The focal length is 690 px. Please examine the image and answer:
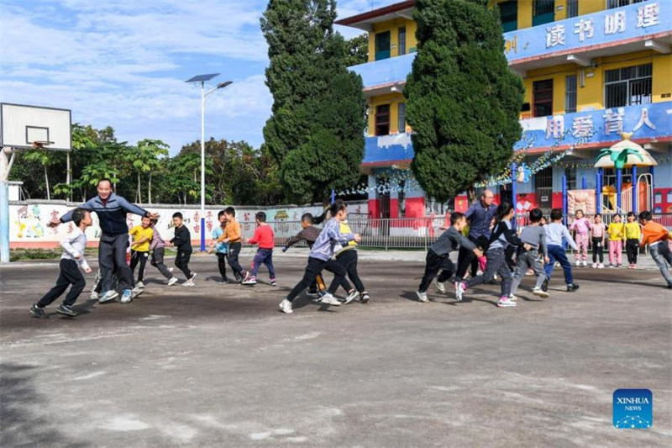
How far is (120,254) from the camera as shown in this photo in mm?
11094

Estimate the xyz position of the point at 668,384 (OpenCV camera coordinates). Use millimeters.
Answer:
(2740, 1323, 5691)

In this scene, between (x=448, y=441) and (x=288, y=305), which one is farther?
(x=288, y=305)

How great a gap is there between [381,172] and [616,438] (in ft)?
109

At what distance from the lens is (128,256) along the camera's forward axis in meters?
14.9

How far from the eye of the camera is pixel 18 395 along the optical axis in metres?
5.36

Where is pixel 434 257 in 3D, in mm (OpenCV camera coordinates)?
(1638, 558, 11453)

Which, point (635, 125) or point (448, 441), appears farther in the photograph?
point (635, 125)

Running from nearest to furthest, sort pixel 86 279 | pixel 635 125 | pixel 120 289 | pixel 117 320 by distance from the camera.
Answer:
pixel 117 320 < pixel 120 289 < pixel 86 279 < pixel 635 125

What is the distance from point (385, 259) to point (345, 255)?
1391 centimetres

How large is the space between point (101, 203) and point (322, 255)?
3674 millimetres

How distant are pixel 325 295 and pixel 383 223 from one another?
20.8 metres

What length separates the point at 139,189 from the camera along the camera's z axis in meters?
49.8

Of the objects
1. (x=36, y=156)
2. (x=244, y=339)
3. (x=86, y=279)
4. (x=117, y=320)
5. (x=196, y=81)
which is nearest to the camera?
(x=244, y=339)

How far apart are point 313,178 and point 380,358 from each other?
27.7 metres

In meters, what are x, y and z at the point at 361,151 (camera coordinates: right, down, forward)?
(1.30, -3.67, 35.09)

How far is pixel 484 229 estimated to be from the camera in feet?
43.4

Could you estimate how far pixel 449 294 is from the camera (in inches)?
508

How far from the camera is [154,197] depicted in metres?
53.8

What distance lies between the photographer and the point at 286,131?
34938mm

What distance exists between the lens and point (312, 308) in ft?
36.3

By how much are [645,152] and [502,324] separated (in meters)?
18.8

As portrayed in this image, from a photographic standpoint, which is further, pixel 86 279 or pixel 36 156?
pixel 36 156
